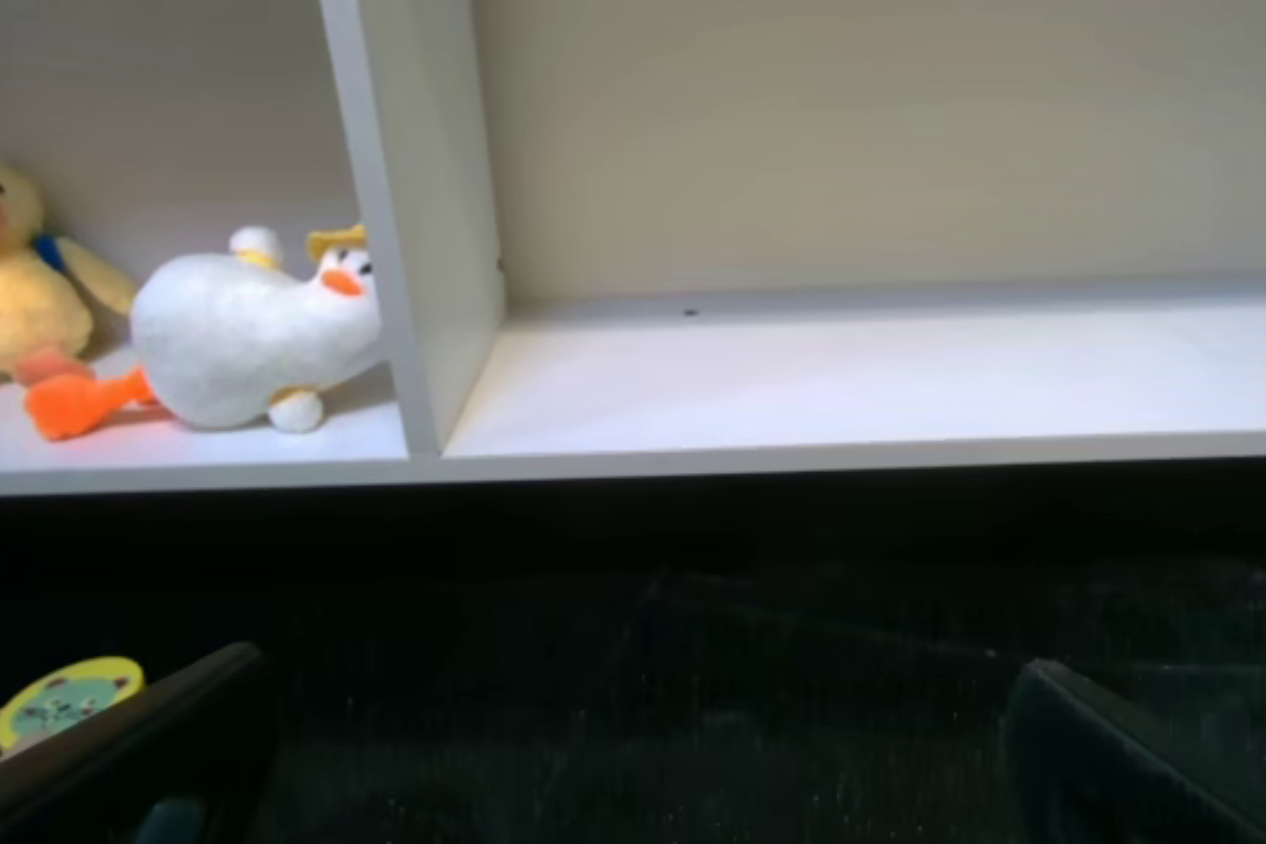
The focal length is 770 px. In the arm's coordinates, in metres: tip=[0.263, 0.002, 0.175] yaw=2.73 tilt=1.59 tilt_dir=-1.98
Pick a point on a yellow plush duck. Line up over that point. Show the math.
Yellow plush duck: at (12, 312)
Going straight down, the gripper lands: below the picture
Gap right in the picture ≈ -0.324 m
Gap up in the picture ≈ 0.287 m
Picture right, in the arm's axes = (cos(yaw), sin(yaw)) = (cos(2.73), sin(2.73)) = (-0.916, 0.400)
Picture up, in the arm's axes = (-sin(yaw), cos(yaw)) = (-0.400, -0.916)
Move = gap right × picture right + gap up × picture up = -0.324 × (-0.916, 0.400) + 0.287 × (-0.400, -0.916) = (0.182, -0.392) m
Target = tip + move = (0.263, 0.002) + (0.182, -0.392) = (0.445, -0.390) m
Length of the move = √(0.182² + (-0.392)²) = 0.432 m
Already lined up (within 0.02 m)? 0.432 ≥ 0.02, so no
